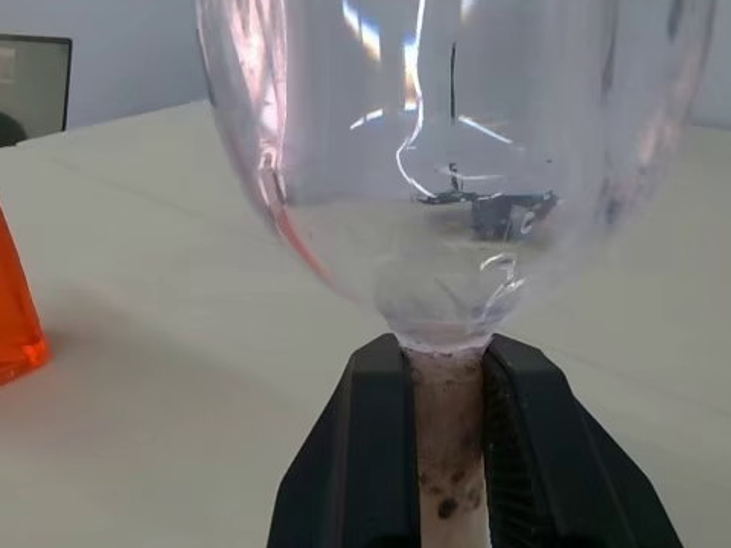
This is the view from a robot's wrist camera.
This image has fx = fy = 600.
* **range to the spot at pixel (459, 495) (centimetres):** 8.4
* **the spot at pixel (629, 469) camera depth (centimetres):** 6.3
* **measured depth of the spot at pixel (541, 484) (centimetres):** 6.1
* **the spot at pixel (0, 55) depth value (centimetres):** 89.6
